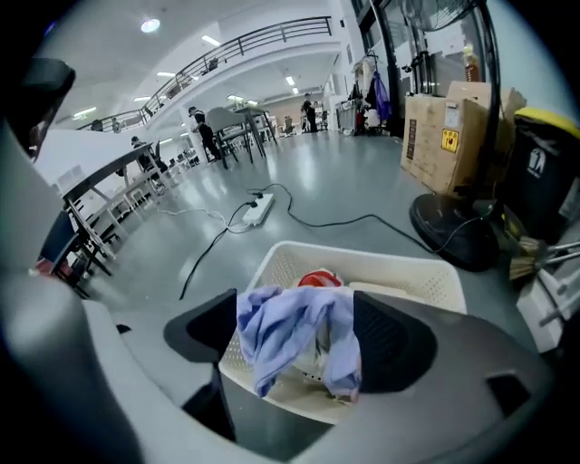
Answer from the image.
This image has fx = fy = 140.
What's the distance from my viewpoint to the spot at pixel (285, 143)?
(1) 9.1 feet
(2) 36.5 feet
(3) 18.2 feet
(1)

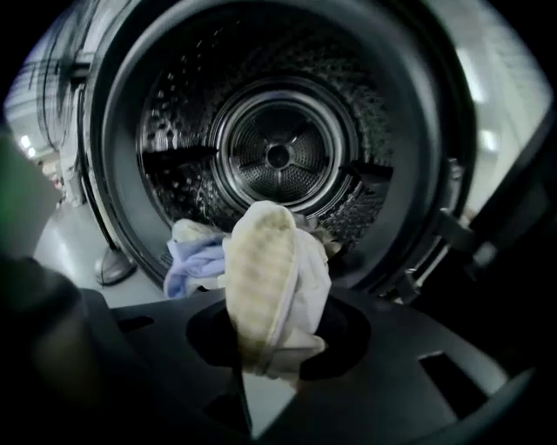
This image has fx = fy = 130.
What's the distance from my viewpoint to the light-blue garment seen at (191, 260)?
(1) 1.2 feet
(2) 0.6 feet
(2)

